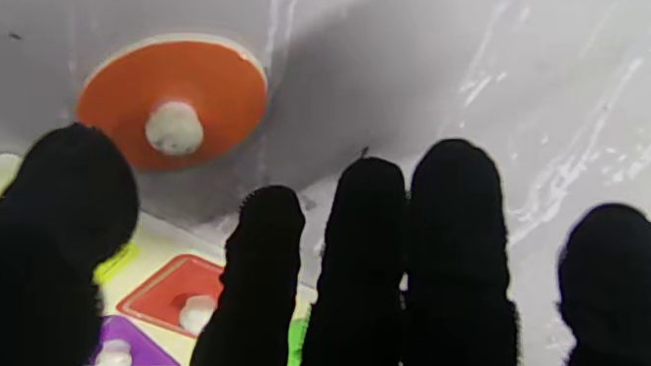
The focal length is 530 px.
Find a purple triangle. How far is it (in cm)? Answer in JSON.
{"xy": [151, 358], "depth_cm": 23.4}
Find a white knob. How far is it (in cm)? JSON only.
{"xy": [173, 126], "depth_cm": 13.2}
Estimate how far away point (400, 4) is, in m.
0.123
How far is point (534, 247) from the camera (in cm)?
19.4
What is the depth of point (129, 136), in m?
0.143
